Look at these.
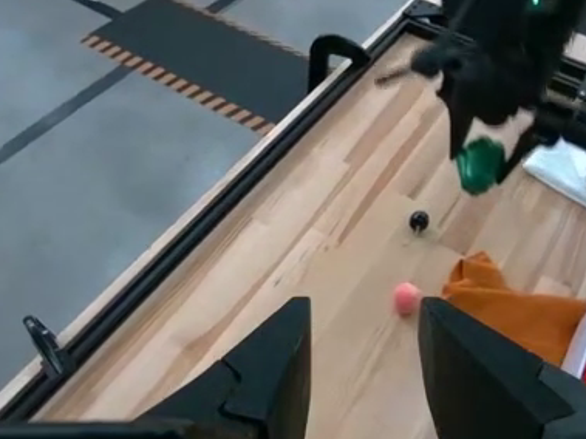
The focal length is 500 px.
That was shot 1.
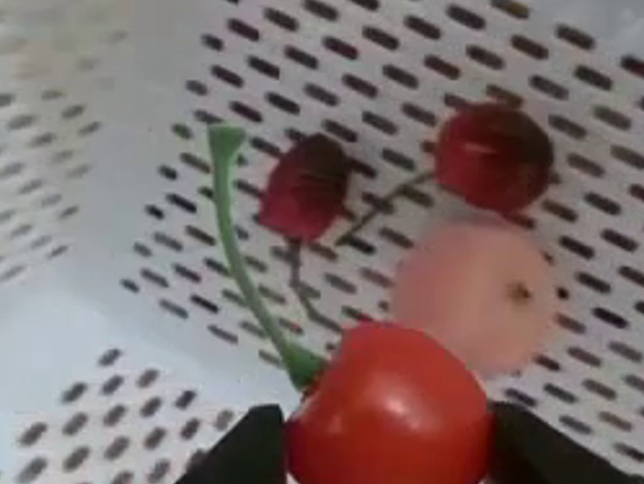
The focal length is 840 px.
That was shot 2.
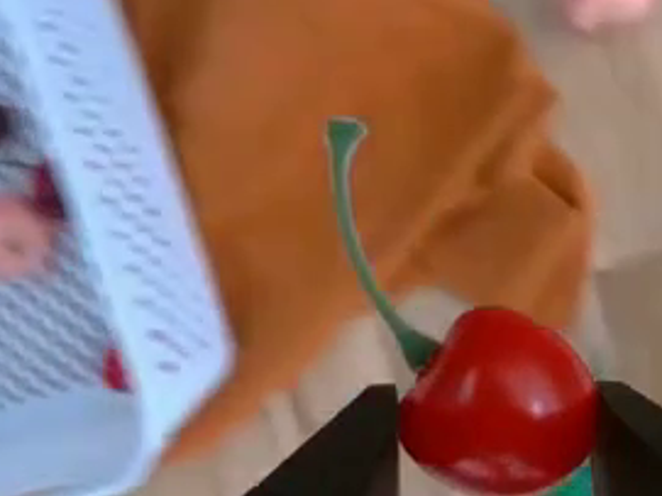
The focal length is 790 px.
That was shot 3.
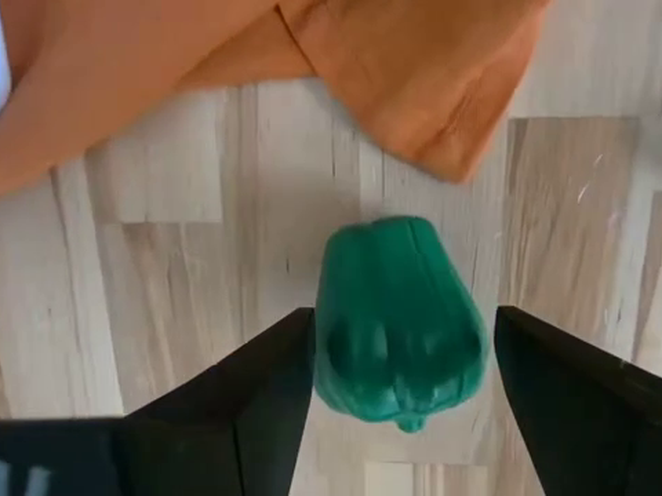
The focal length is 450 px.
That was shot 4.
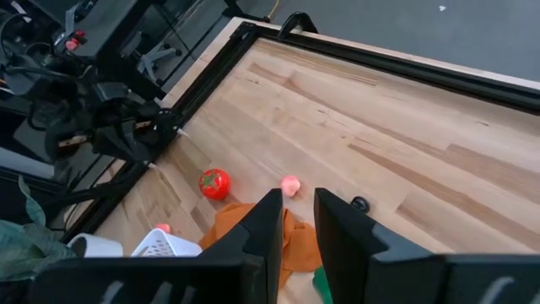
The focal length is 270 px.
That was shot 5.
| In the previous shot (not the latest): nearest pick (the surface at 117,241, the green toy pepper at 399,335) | green toy pepper at 399,335 |
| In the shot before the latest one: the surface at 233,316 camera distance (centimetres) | 15.5 |
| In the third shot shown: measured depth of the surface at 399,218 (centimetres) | 29.1 |
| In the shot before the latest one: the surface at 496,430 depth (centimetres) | 15.2 |
